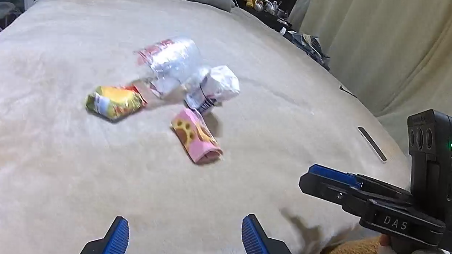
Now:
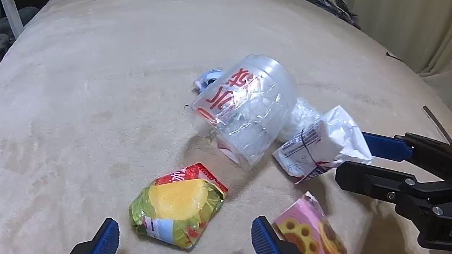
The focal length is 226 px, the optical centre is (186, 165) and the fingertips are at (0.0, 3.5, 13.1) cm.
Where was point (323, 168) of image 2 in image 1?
[210, 100]
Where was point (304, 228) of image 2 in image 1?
[187, 123]
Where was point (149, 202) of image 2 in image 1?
[101, 90]
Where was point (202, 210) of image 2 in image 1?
[127, 103]
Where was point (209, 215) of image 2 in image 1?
[130, 108]
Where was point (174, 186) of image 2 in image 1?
[115, 89]
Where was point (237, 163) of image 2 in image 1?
[158, 96]
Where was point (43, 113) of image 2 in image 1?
[49, 51]
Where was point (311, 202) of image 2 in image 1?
[196, 113]
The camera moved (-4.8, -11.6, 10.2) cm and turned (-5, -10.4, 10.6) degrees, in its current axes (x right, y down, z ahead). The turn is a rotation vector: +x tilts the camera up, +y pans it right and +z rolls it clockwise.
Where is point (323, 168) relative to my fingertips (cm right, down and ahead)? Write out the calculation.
Same point in image 1: (210, 100)
Lens distortion: significant, but it mostly cancels in the depth
Corrected for the turn = (210, 100) rotated by (5, 10.4, -10.6) degrees = (239, 68)
Shift in y = 68 − 168 = -100 px
Pixels from centre = 68 − 165 = -97 px
Depth = (focal length × move down − pixels from centre × move ahead) / shift = (226 × (-11.6) − (-97) × 10.2) / (-100) = (-2621.6 − (-989.4)) / (-100) = -1632.2 / (-100) = 16.3 cm
Right of the camera ≈ 11.4 cm
Down from the camera ≈ 0.2 cm
Offset = (right, down, depth) − fingertips = (11.4, 0.2, 16.3) − (0.0, 3.5, 13.1) = (11.4, -3.3, 3.2) cm
Is that point where the fingertips would close? no
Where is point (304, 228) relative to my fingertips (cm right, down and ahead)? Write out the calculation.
Same point in image 1: (187, 123)
Lens distortion: too large to triangulate
Depth by eye ≈ 13.9 cm
Right of the camera ≈ 8.2 cm
Down from the camera ≈ 4.4 cm
Offset = (right, down, depth) − fingertips = (8.2, 4.4, 13.9) − (0.0, 3.5, 13.1) = (8.2, 0.9, 0.8) cm
Is that point where the fingertips would close? no
